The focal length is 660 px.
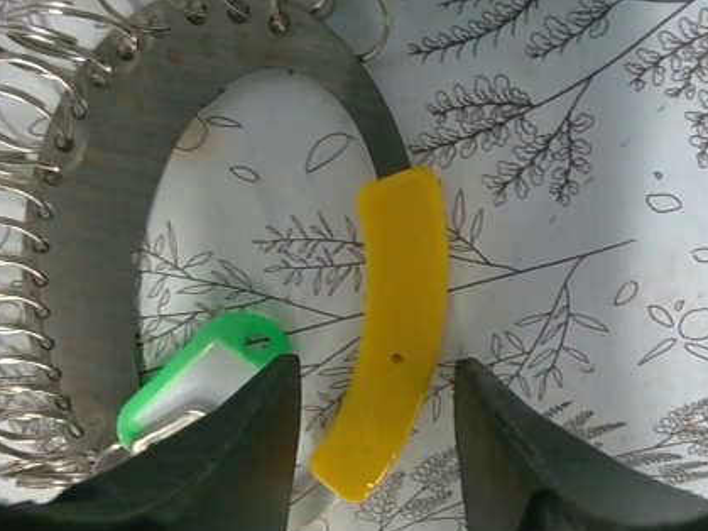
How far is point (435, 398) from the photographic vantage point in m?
0.15

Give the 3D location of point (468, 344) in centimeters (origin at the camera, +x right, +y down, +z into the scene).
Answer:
(2.6, 1.8, 14.7)

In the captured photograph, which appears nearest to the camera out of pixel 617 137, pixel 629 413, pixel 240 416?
pixel 240 416

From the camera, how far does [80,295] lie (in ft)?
0.51

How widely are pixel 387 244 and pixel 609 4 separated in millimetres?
61

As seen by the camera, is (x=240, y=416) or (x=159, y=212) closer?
(x=240, y=416)

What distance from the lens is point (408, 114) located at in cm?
13.2

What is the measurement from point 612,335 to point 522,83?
5.8 cm

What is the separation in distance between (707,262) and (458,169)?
0.06 meters

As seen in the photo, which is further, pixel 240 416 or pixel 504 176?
pixel 504 176

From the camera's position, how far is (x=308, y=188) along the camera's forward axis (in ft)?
0.46

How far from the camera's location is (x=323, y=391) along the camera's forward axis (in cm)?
15.6

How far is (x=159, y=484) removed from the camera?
77mm

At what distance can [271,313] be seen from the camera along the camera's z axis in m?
0.15

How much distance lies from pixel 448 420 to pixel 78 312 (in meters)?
0.09

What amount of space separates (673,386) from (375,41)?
0.324 feet

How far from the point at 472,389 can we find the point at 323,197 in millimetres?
50

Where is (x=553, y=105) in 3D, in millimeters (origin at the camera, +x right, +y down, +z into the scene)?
(39, -31, 128)

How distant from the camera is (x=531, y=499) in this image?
0.232 feet

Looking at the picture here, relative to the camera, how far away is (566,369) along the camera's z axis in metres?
0.15

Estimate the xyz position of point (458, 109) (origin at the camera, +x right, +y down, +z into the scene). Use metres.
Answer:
(0.021, -0.031, 0.130)

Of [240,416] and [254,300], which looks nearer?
[240,416]

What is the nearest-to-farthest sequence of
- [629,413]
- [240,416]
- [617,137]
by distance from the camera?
[240,416] < [617,137] < [629,413]
